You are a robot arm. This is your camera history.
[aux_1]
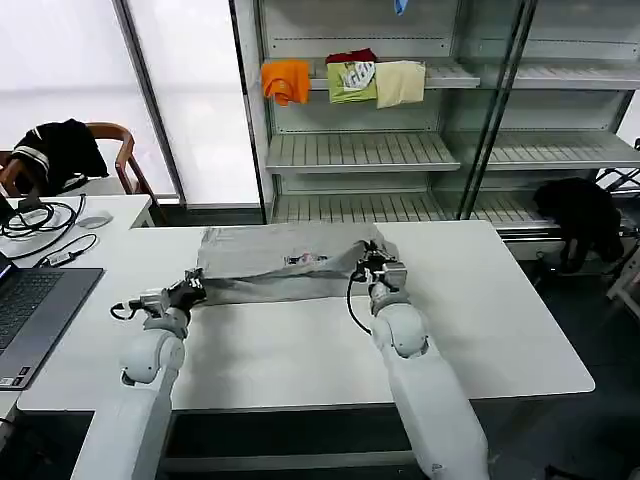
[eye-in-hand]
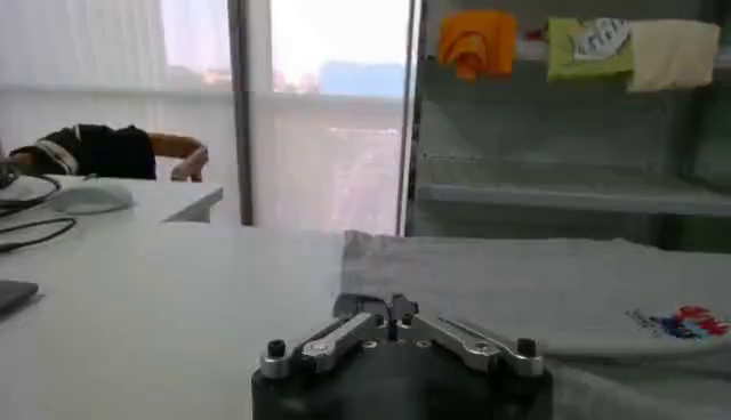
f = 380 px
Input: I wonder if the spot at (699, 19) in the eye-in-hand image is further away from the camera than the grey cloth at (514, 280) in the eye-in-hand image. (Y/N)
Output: Y
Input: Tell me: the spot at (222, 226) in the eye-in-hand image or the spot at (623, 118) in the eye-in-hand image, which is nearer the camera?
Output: the spot at (222, 226) in the eye-in-hand image
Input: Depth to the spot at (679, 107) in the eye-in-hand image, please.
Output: 126.0 cm
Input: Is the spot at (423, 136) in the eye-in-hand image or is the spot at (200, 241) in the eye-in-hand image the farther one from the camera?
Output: the spot at (423, 136) in the eye-in-hand image
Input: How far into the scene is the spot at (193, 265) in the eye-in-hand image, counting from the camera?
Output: 38.9 cm
